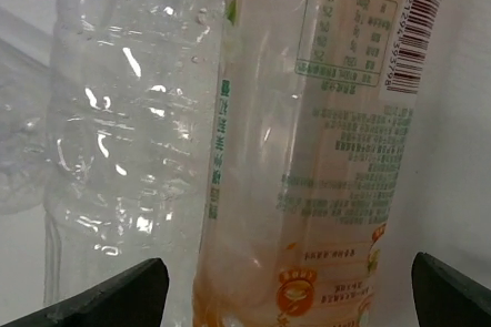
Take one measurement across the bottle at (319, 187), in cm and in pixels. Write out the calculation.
Real size ≈ 5.5 cm
Edge pixels: (210, 176), (392, 195)
Size in pixels = √((392 - 210)² + (195 - 176)²) = 183 px
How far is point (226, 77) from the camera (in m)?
0.120
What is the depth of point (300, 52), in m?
0.107
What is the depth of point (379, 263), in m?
0.178
